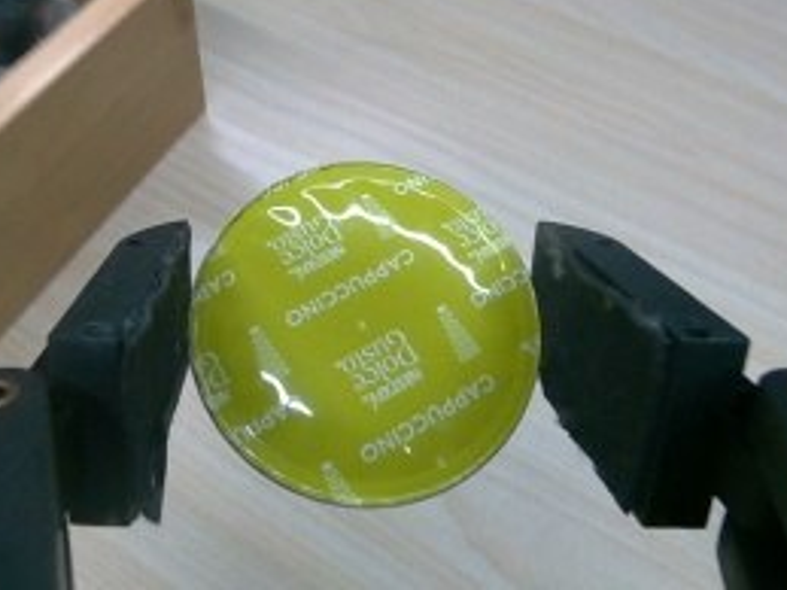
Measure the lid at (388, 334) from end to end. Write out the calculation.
Actual size ≈ 4.4 cm
Edge pixels: (192, 334), (536, 334)
Size in the image = 536 - 192 = 344 px
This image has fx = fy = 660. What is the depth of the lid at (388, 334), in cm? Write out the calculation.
Depth = focal length × actual size / size in the image = 660 × 4.4 / 344 = 8.4 cm
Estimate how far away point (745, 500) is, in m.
0.065
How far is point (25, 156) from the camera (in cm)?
19.0
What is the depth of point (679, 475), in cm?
7.0
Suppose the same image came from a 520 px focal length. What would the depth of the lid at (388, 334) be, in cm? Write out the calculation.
Depth = focal length × actual size / size in the image = 520 × 4.4 / 344 = 6.7 cm
